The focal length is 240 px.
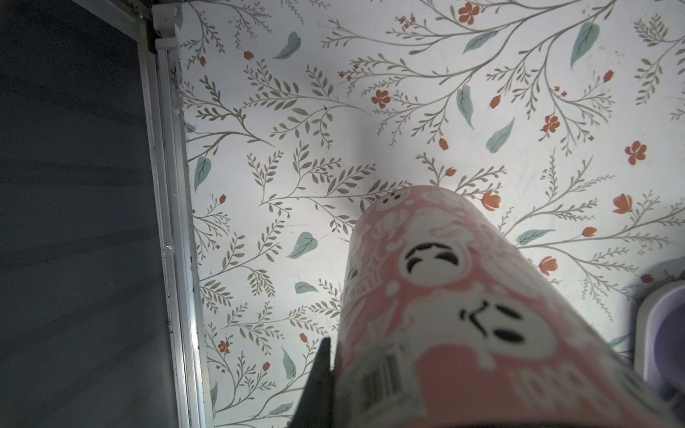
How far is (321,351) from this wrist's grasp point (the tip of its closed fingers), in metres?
0.01

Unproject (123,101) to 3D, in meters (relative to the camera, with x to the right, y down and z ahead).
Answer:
(-0.232, -0.112, 0.254)

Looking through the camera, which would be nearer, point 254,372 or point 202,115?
point 202,115

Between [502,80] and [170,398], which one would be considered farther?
[170,398]

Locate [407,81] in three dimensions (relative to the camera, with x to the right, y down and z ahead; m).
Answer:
(0.056, -0.107, 0.206)

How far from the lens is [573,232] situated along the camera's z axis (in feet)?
0.68

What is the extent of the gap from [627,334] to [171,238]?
1.515 feet

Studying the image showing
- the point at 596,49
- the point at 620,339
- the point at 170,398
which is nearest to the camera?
the point at 596,49

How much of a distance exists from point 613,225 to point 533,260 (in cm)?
6.8

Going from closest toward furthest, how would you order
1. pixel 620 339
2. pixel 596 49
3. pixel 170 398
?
pixel 596 49
pixel 620 339
pixel 170 398

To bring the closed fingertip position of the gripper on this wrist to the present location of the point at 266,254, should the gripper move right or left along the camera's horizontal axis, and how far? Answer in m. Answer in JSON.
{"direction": "left", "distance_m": 0.073}

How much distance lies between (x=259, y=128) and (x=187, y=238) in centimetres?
13.4

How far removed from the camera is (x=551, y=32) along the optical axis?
0.634 ft

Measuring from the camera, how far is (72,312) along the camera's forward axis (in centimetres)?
20.3

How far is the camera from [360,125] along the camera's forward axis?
0.701 feet

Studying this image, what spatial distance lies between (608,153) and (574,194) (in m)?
0.04

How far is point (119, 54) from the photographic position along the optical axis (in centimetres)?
24.9

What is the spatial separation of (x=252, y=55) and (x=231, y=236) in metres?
0.16

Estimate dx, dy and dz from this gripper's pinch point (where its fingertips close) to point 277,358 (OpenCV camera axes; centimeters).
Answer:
(-6.6, 8.6, 15.0)

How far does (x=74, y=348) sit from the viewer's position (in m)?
0.20

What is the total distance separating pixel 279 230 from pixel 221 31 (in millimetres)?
176

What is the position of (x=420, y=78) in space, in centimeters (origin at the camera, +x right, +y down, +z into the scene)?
(6.6, -10.8, 20.5)

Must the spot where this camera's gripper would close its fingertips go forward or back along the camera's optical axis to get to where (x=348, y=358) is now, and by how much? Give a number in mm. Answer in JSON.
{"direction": "back", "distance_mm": 28}

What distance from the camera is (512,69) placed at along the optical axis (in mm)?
198

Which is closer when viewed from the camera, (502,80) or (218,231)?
(502,80)

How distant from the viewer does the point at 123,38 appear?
25.4cm

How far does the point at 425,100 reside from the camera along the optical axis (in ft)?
0.68
